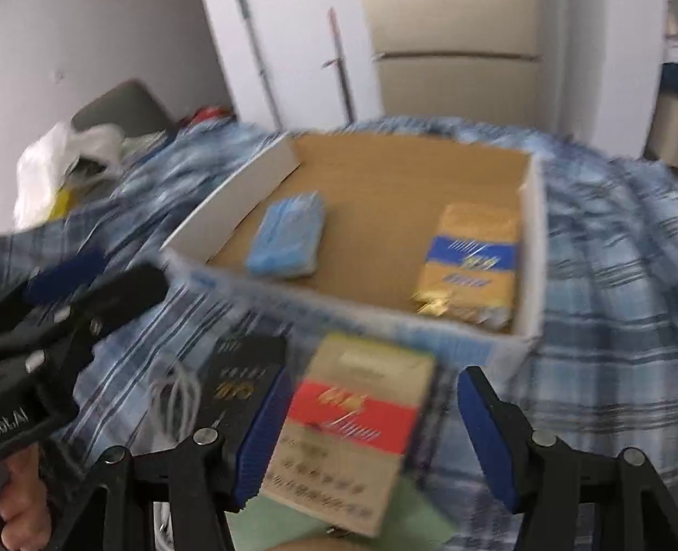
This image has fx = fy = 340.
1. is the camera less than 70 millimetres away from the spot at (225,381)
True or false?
False
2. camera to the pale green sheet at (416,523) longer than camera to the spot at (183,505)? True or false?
True
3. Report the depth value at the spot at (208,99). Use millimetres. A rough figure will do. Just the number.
2853
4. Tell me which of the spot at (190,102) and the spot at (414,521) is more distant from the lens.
spot at (190,102)
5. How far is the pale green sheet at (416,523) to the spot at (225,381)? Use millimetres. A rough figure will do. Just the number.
118
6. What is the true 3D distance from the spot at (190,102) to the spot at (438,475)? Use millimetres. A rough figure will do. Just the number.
3434
